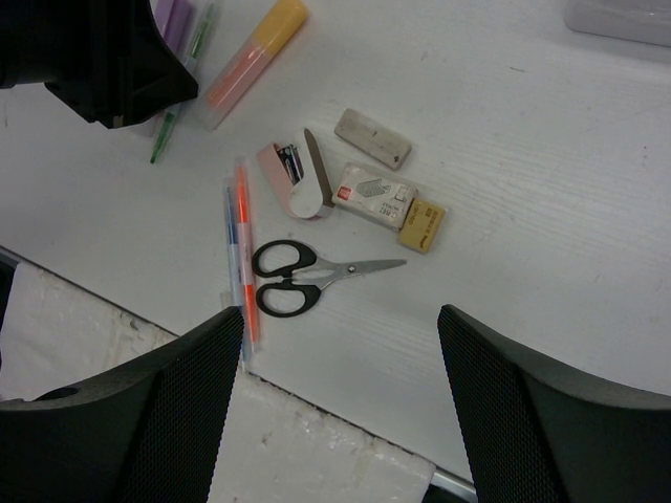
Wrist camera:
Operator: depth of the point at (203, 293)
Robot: 0.338 m
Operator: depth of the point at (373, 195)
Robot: 0.283 m
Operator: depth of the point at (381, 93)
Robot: 0.296 m
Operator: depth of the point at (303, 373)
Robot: 0.315 m
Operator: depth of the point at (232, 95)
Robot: 0.318 m
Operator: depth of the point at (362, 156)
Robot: 0.300 m
